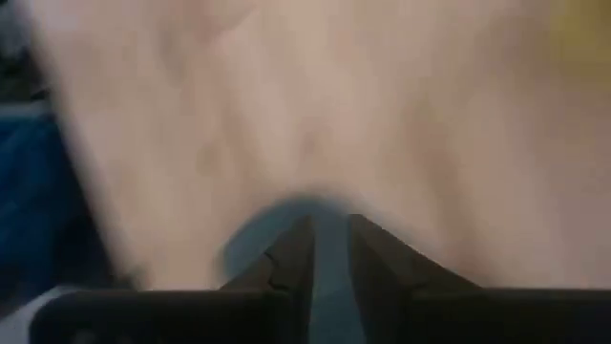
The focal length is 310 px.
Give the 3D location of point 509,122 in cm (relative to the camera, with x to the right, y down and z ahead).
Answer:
(12.9, -3.2, 19.2)

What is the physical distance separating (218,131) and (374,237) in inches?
8.20

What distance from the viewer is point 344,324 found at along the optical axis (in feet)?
0.655

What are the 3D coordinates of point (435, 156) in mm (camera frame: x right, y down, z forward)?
(90, -12, 209)

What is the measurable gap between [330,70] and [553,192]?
0.164m

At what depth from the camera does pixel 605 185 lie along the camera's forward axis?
180mm

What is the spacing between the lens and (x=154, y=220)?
303mm

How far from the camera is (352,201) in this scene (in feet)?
0.763

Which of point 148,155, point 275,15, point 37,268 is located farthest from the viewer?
point 37,268

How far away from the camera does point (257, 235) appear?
9.19 inches

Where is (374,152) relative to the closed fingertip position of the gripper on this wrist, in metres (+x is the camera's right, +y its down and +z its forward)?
(0.041, -0.034, 0.113)

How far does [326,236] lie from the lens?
0.756ft

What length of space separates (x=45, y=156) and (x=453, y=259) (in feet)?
1.344

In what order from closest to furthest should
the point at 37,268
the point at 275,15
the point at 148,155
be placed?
the point at 275,15, the point at 148,155, the point at 37,268

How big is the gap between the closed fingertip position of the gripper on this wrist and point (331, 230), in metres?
0.126

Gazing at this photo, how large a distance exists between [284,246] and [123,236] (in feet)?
1.007

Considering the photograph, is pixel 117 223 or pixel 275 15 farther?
pixel 117 223

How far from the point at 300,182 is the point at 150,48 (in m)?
0.183

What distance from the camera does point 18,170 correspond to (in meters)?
0.334

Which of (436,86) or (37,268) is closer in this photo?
(436,86)

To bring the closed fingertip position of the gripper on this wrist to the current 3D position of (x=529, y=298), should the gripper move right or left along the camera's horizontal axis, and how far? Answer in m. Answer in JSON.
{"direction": "right", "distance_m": 0.016}

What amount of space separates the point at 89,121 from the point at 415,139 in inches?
12.42

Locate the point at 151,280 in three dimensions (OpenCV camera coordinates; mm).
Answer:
(-155, 109, 315)

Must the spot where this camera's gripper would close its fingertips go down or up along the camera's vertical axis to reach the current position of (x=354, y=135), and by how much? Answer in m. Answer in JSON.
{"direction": "up", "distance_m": 0.046}

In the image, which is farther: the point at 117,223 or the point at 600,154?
the point at 117,223

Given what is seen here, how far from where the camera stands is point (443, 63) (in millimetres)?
200

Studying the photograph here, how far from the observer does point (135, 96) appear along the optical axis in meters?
0.291
